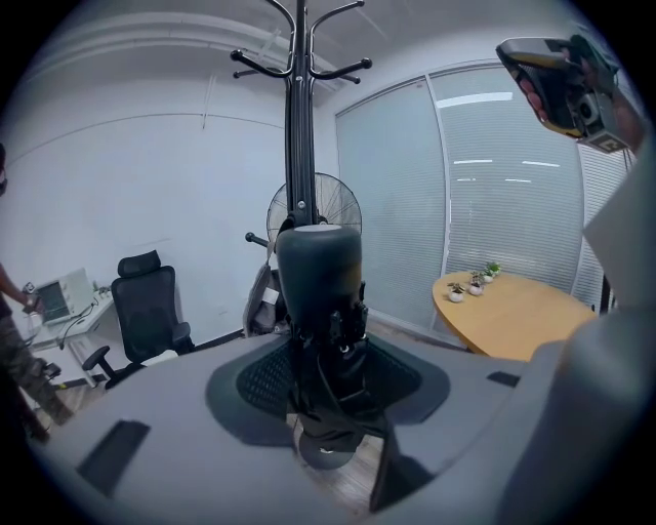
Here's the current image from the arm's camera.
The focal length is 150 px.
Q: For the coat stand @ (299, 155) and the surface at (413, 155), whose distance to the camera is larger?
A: The surface at (413, 155).
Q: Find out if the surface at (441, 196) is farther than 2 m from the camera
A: No.
